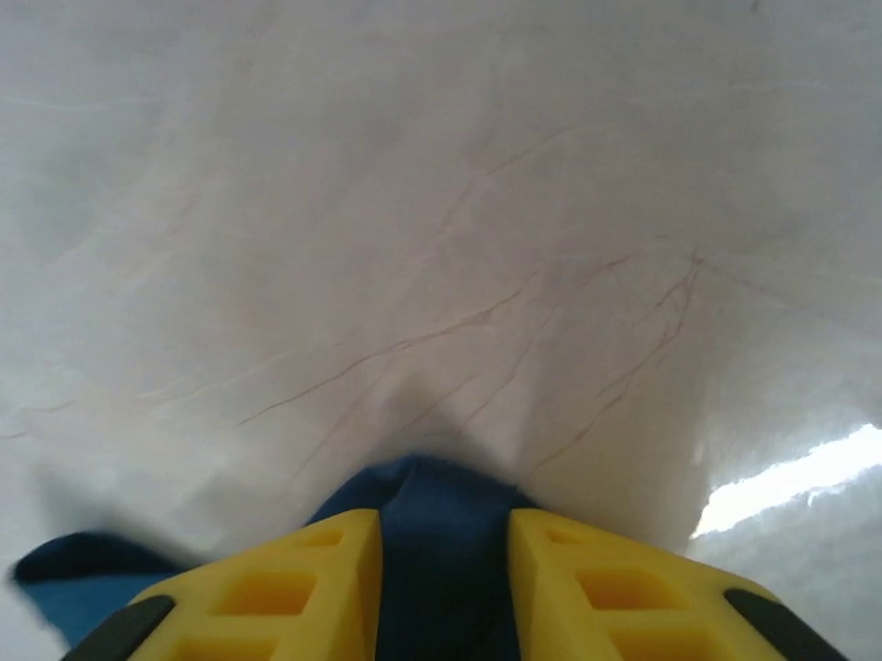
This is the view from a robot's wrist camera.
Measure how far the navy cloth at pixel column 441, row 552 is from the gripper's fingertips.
0.3 cm

